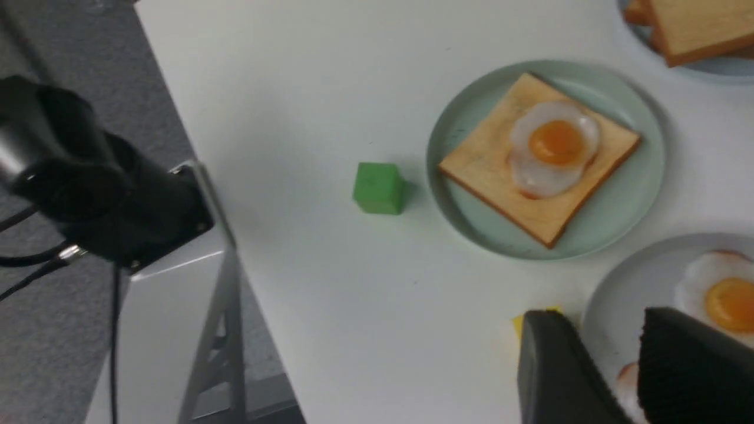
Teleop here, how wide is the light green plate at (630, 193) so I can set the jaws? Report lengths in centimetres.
18.6 cm.

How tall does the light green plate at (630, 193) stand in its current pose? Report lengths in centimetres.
1.8 cm.

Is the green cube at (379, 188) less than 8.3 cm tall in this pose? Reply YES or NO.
YES.

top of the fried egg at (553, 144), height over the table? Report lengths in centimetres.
2.8 cm.

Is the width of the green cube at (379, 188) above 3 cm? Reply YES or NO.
YES.

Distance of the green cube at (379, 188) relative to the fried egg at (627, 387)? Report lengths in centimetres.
23.8 cm.

